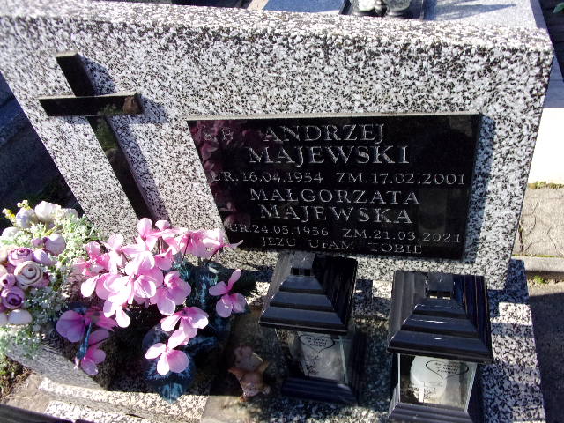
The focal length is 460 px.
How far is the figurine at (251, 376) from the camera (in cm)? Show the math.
Endpoints: (244, 345), (244, 400)
True span ≈ 10.6 cm
Apparent span = 400 − 345 = 55 px
Distance = focal length × true span ÷ apparent span = 460 × 10.6 ÷ 55 = 88.7 cm
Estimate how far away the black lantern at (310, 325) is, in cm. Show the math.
Endpoints: (313, 253), (313, 400)
True span ≈ 26.2 cm
Apparent span = 400 − 253 = 147 px
Distance = focal length × true span ÷ apparent span = 460 × 26.2 ÷ 147 = 82.0 cm
